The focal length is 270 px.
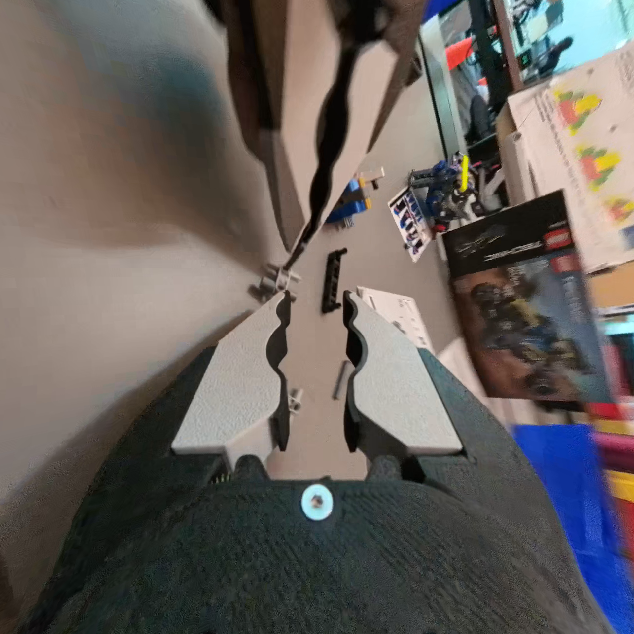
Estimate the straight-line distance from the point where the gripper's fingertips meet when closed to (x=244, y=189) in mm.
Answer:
88

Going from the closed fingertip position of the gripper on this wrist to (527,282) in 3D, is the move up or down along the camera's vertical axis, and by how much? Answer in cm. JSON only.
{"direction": "up", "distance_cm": 2.9}

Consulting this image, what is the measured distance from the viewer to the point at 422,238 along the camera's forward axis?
1.181ft

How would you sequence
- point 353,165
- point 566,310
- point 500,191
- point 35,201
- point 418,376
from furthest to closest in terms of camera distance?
point 500,191 → point 566,310 → point 353,165 → point 35,201 → point 418,376

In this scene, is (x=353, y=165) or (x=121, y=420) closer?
(x=121, y=420)

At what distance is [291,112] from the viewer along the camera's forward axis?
10.8 cm

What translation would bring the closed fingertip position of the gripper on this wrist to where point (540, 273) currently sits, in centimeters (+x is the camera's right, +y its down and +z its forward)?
(27.4, -3.9, 17.4)

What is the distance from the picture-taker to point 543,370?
0.348m

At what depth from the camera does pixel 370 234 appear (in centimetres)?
27.4

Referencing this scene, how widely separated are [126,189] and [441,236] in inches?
15.46

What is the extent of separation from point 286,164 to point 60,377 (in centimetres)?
12.7

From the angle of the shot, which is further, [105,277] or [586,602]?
[105,277]

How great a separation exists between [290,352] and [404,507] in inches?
5.38

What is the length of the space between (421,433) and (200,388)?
0.061 meters

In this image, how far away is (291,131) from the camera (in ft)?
0.368

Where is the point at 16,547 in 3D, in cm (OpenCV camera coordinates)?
(-10.2, 7.8, 9.0)

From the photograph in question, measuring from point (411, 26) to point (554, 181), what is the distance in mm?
404

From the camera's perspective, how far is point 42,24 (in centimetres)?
11.5

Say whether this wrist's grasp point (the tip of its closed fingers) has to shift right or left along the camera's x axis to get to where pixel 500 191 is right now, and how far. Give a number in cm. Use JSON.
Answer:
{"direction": "right", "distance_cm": 38.1}

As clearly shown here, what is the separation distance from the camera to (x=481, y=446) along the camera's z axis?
63mm

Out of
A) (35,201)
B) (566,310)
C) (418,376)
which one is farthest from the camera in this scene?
(566,310)

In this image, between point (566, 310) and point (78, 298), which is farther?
point (566, 310)

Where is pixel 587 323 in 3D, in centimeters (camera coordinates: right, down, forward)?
(31.5, 0.8, 31.0)

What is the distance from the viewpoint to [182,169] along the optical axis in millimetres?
149

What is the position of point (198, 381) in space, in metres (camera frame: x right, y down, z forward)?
(-0.035, 0.019, 0.079)

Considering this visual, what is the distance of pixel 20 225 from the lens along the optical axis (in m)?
0.102
